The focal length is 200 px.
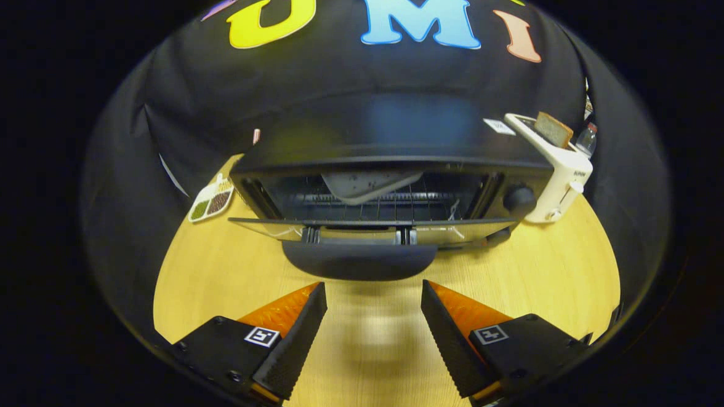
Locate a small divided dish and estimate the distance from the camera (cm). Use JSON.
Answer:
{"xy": [211, 203], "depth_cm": 37.6}

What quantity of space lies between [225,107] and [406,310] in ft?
2.55

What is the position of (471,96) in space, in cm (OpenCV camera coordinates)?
(34.9, -40.7, 47.9)

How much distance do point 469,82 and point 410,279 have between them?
2.156 ft

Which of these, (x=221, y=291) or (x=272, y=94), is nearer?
(x=221, y=291)

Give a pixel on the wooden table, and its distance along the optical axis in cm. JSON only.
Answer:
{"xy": [532, 281], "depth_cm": 18.6}

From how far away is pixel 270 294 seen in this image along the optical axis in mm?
226

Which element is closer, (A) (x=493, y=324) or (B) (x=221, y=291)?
(A) (x=493, y=324)

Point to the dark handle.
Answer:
[359, 262]

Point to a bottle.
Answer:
[585,139]

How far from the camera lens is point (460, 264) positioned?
0.794 ft

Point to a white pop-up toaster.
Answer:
(559,171)

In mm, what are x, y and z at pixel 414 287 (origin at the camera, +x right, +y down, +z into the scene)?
(65, 123, 225)

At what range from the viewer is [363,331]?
18.5 centimetres

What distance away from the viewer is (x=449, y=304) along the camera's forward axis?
101 millimetres

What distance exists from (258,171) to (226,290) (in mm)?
233

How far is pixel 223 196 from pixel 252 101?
365mm

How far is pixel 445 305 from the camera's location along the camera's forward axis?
0.10 meters

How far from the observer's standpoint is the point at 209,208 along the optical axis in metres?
0.36

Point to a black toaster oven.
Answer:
(396, 134)

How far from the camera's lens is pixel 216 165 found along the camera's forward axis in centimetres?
53.1

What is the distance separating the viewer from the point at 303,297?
120 millimetres

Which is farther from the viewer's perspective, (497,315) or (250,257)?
(250,257)
